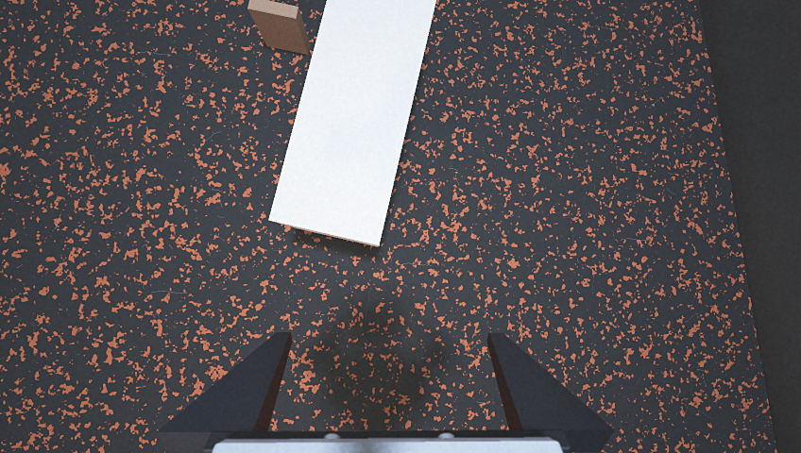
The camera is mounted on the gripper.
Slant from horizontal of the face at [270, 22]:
90°
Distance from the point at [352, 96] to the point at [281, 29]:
0.14 m
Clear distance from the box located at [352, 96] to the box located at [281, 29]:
0.04 m
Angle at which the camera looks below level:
84°
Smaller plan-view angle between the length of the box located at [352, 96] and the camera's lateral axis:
77°
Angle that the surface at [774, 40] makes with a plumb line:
0°
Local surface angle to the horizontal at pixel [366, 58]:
0°
